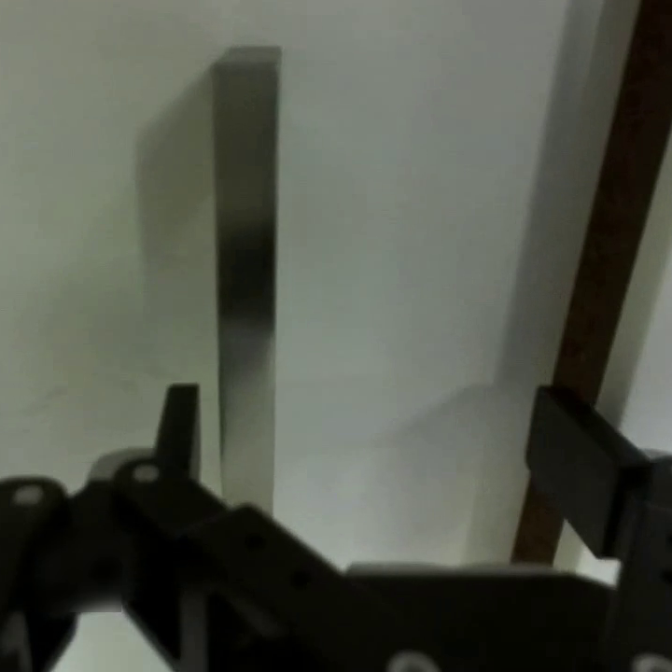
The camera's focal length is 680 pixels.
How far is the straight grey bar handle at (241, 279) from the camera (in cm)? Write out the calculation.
Physical size ≈ 1.3 cm
Edges: (215, 279), (276, 280)
Size in pixels = sqrt((276 - 215)^2 + (280 - 279)^2) = 61 px
Depth = focal length * physical size / size in pixels = 680 * 1.3 / 61 = 14.5 cm
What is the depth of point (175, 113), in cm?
15.2
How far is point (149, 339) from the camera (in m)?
0.177
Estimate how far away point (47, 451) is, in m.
0.196
